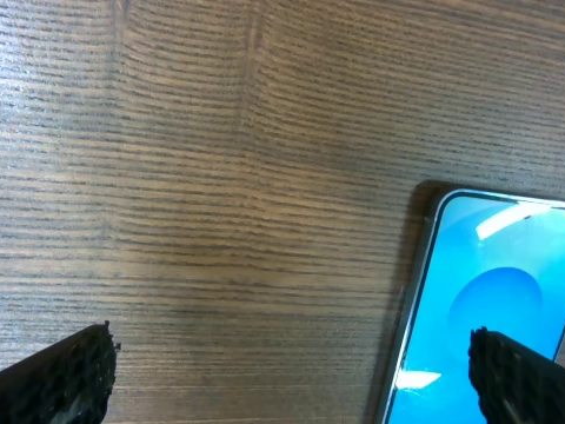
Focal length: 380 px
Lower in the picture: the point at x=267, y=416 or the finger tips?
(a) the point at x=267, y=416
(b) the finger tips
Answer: a
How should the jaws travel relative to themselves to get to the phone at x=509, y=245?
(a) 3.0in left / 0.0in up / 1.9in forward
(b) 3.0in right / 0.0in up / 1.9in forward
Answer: b
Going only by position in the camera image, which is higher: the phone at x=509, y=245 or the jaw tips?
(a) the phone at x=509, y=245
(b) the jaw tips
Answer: a
